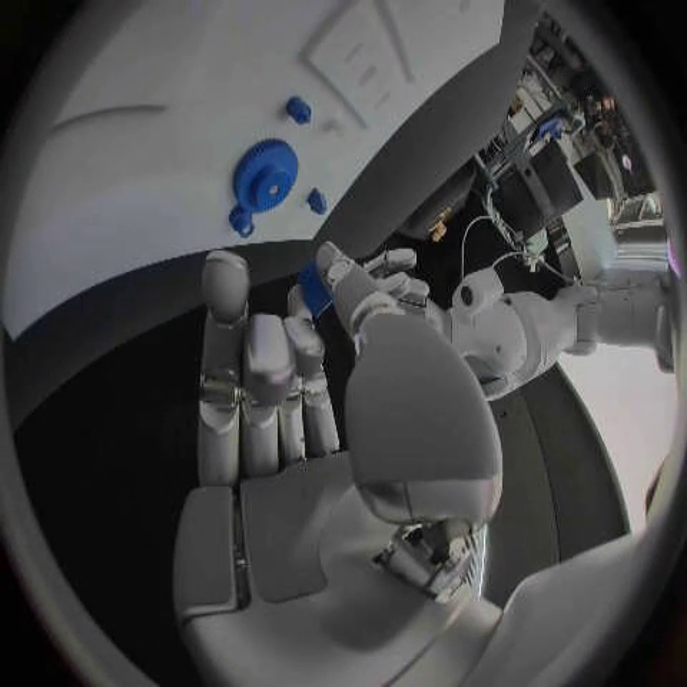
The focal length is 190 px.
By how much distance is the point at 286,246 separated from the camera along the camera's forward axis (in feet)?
0.912

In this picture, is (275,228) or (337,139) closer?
(337,139)

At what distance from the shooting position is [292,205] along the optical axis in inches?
7.96

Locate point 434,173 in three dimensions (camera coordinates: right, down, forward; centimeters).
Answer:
(23.9, -33.9, 38.1)

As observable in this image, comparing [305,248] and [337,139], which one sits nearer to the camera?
[337,139]

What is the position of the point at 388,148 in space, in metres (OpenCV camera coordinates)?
(0.070, -0.220, 0.216)

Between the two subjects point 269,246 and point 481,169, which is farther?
point 481,169

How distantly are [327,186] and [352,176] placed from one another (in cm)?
4.3

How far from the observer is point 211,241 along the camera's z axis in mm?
155

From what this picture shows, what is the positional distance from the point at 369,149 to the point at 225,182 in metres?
0.175

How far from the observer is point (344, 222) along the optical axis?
0.338 metres

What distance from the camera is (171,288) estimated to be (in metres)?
0.161

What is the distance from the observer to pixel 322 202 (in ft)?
0.665

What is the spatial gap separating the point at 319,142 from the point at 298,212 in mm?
84

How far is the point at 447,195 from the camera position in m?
1.004

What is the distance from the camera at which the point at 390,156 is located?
235mm

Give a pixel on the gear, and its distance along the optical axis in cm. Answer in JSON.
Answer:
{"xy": [264, 175], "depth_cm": 12.4}

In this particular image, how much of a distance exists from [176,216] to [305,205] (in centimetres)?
15.1
